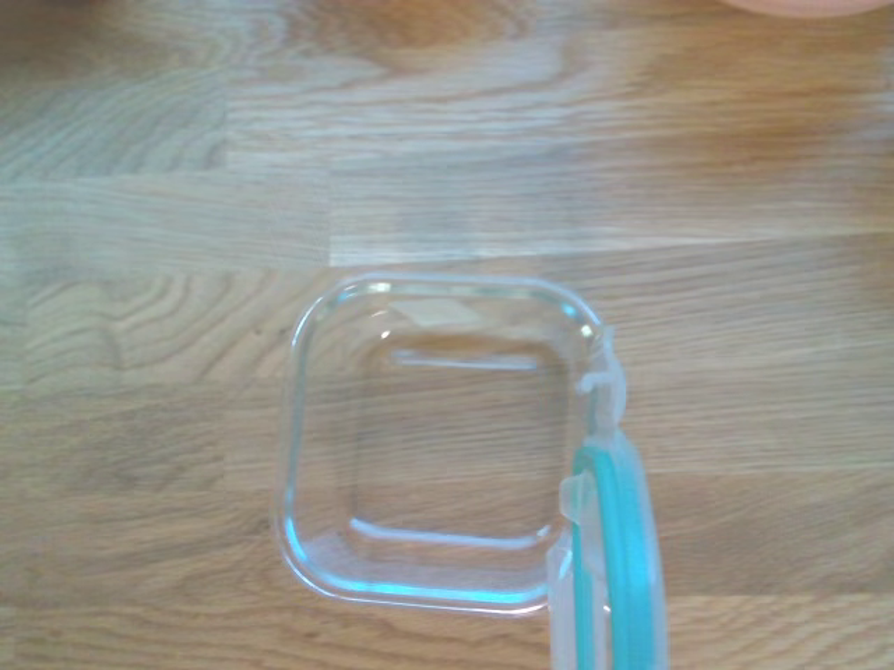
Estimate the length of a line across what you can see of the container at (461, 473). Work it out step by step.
Real span ≈ 14.7 cm
Edges: (470, 277), (470, 610)
Span in pixels = 610 − 277 = 333 px
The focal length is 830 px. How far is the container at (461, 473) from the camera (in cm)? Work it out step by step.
Distance from the camera = focal length × real span / span in pixels = 830 × 14.7 / 333 = 36.6 cm
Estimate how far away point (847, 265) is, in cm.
36.9
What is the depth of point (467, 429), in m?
0.381
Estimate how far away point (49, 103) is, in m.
0.423
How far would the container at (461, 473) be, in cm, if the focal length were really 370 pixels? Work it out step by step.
Distance from the camera = focal length × real span / span in pixels = 370 × 14.7 / 333 = 16.3 cm
